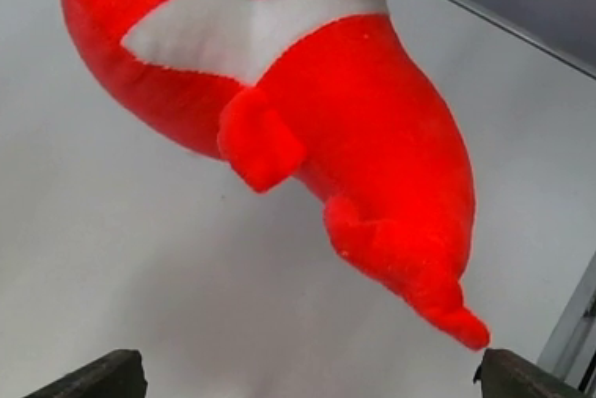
How far must the end effector move forward until its tips are level with the red toothy shark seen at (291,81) (inches)?
4.2
Where does the red toothy shark sit laterally compared with the fingertips (inches)? Use signs: + is right.
-0.4
